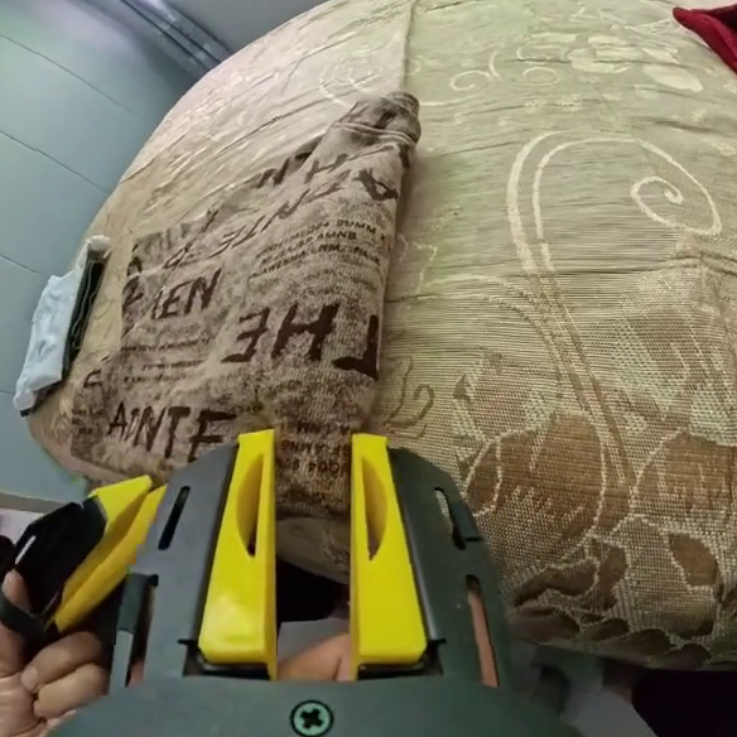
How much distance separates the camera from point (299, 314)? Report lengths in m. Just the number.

0.192

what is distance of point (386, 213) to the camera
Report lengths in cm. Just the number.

23.1

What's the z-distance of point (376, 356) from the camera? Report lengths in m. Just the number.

0.198

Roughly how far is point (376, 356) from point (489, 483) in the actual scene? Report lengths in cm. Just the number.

9.0

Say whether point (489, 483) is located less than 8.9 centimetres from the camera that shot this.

No.

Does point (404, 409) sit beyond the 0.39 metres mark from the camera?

No.

